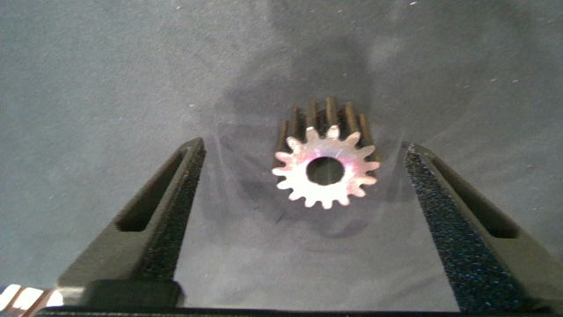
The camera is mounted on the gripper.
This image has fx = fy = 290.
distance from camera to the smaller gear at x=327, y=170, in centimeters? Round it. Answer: 12 centimeters from the camera.
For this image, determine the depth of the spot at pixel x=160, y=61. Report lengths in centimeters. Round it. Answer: Roughly 12 centimeters.
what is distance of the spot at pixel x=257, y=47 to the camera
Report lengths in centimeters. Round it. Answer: The depth is 11 centimeters.
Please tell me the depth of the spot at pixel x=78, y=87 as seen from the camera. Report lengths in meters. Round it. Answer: Roughly 0.13 meters.
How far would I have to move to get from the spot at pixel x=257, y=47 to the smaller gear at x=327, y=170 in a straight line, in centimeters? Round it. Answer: I'd say 6 centimeters.
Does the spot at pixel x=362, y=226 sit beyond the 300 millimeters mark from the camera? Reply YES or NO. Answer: NO
